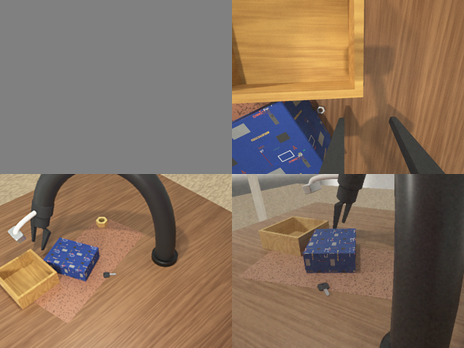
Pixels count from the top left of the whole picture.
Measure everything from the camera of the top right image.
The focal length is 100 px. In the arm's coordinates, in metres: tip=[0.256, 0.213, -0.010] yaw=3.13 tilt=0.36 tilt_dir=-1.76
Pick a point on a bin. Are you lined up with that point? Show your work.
Bin: at (297, 50)
Where the gripper would land: (359, 105)
Offset right in the picture ≈ -0.078 m
Offset up in the picture ≈ 0.077 m
Picture right, in the arm's axes = (cos(yaw), sin(yaw)) = (cos(3.13), sin(3.13)) = (-1.000, 0.012)
Picture up, in the arm's axes = (-sin(yaw), cos(yaw)) = (-0.012, -1.000)
Move = offset right * picture right + offset up * picture up = -0.078 * (-1.000, 0.012) + 0.077 * (-0.012, -1.000) = (0.077, -0.078) m
New position = tip + move = (0.256, 0.213) + (0.077, -0.078) = (0.333, 0.135) m
Distance to move = sqrt(0.077^2 + (-0.078)^2) = 0.110 m
Lined up (within 0.02 m)? 0.110 >= 0.02, so no
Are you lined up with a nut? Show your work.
Nut: at (320, 111)
Where the gripper would land: (359, 105)
Offset right in the picture ≈ -0.057 m
Offset up in the picture ≈ -0.005 m
Picture right, in the arm's axes = (cos(yaw), sin(yaw)) = (cos(3.13), sin(3.13)) = (-1.000, 0.012)
Picture up, in the arm's axes = (-sin(yaw), cos(yaw)) = (-0.012, -1.000)
Move = offset right * picture right + offset up * picture up = -0.057 * (-1.000, 0.012) + (-0.005) * (-0.012, -1.000) = (0.057, 0.004) m
New position = tip + move = (0.256, 0.213) + (0.057, 0.004) = (0.313, 0.217) m
Distance to move = sqrt(0.057^2 + 0.004^2) = 0.057 m
Lined up (within 0.02 m)? 0.057 >= 0.02, so no
